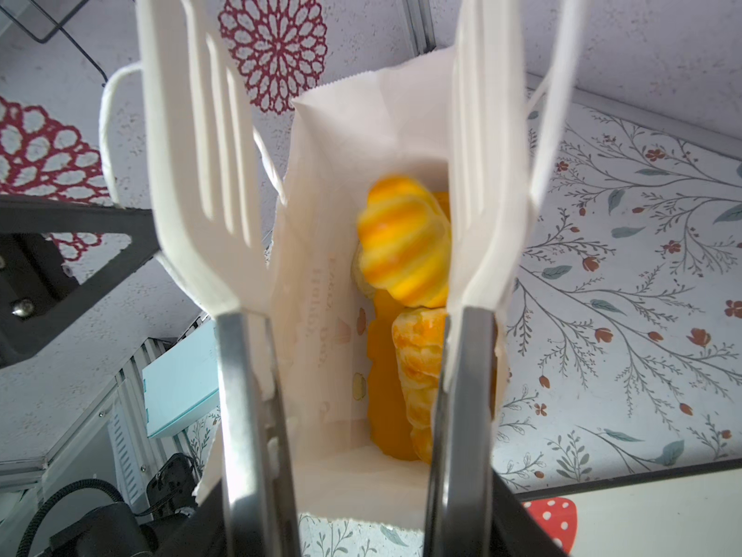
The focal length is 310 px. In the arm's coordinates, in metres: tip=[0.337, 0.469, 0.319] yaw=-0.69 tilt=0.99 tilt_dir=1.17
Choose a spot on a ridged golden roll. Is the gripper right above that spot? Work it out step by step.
Ridged golden roll: pixel (387, 242)
Spot straight below the gripper: (465, 440)
Error right in the image ≈ -0.010 m
Error up in the image ≈ 0.110 m
Image right, in the arm's axes = (cos(yaw), sin(yaw)) = (cos(-0.69), sin(-0.69)) = (0.771, -0.637)
Image up, in the arm's axes = (-sin(yaw), cos(yaw)) = (0.637, 0.771)
Move = error right × image right + error up × image up = -0.010 × (0.771, -0.637) + 0.110 × (0.637, 0.771) = (0.062, 0.091) m
Goal = tip + move = (0.337, 0.469) + (0.062, 0.091) = (0.399, 0.560) m
Distance to move = √(0.062² + 0.091²) = 0.110 m
Lined up (within 0.02 m)? 0.110 ≥ 0.02, so no
